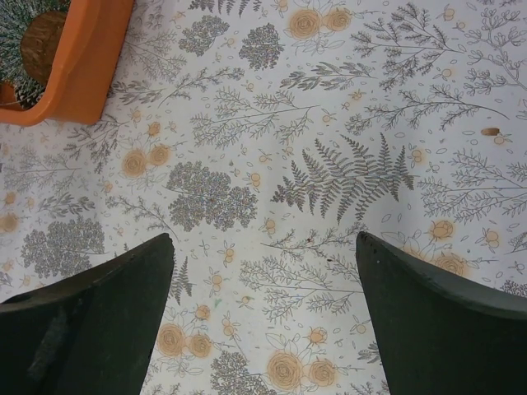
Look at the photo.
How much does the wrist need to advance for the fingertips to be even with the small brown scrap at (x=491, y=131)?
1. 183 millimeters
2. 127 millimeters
1
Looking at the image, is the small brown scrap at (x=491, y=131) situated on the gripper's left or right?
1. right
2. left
1
